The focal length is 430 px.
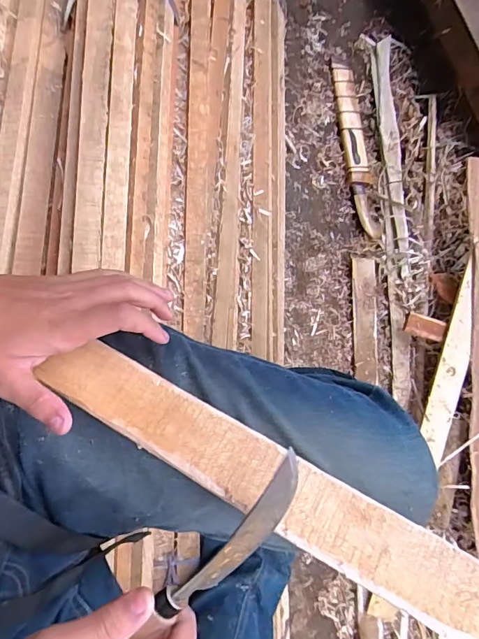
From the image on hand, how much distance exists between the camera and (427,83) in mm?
1156

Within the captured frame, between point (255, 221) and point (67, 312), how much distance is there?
0.533 m

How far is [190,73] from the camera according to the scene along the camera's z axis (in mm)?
710

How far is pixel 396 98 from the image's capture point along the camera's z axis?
3.625ft

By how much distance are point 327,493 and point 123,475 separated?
0.144m

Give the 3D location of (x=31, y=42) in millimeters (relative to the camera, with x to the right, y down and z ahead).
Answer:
(-298, -397, 620)

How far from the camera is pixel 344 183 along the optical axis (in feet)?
3.482

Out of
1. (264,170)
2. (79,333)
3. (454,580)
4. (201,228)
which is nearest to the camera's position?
(454,580)

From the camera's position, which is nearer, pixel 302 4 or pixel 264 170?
pixel 264 170

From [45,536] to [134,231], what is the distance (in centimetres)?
36.0

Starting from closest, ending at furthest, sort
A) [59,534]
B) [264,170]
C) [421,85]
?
[59,534] < [264,170] < [421,85]

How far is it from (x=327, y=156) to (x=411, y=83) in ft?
1.094

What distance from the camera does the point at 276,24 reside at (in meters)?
0.926

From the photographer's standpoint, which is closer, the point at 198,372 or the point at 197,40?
the point at 198,372

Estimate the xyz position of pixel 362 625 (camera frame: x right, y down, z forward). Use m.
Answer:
(0.249, 0.620, 0.876)

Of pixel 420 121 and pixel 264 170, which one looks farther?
pixel 420 121

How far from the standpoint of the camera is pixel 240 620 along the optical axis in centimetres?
53.4

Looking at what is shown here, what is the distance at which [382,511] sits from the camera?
0.847ft

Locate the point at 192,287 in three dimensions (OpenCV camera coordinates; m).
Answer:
(-0.073, -0.049, 0.672)

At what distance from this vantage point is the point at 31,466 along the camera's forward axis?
1.068ft

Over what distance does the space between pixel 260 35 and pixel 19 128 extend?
19.44 inches

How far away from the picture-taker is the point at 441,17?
1023 millimetres

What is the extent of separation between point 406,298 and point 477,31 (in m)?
0.629
